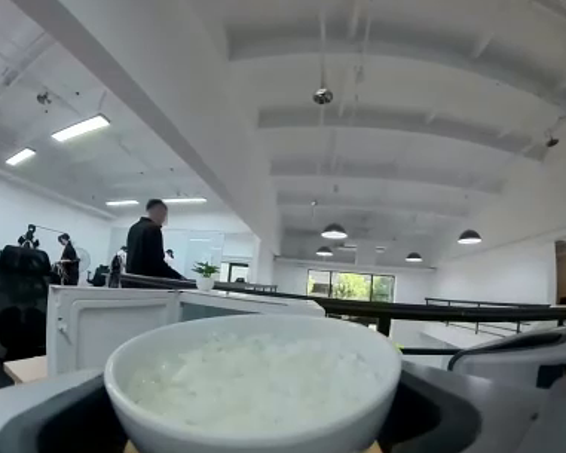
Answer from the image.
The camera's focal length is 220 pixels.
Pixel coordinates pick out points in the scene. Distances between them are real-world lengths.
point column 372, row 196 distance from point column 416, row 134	2.2 metres.
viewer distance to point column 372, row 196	5.5 metres.
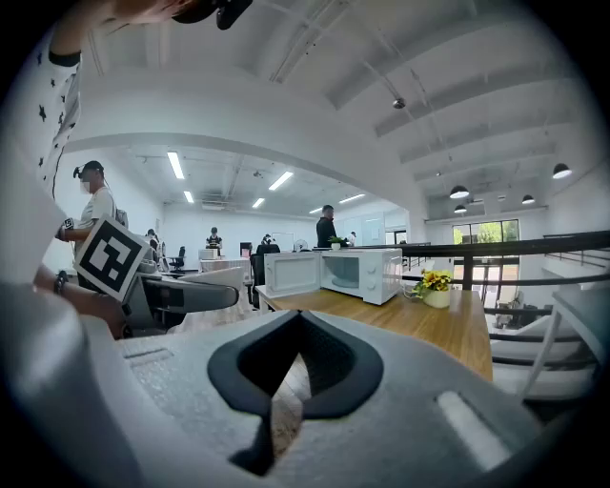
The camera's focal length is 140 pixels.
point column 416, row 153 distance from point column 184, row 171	6.7 metres.
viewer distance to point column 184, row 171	3.3 metres.
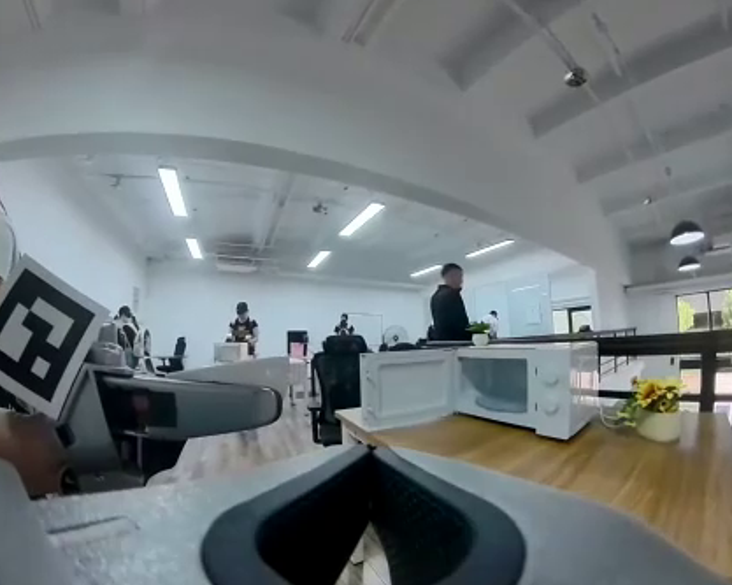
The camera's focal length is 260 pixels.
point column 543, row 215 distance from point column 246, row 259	5.6 metres.
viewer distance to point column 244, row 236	5.5 metres.
